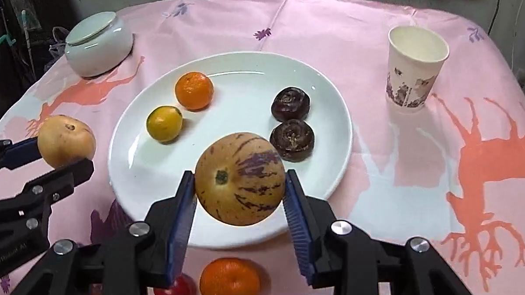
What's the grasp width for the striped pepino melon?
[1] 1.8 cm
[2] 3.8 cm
2
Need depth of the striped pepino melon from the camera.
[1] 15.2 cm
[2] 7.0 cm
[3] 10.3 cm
3
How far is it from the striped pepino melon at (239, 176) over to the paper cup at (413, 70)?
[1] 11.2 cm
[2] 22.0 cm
2
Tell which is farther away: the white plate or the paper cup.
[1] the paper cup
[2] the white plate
2
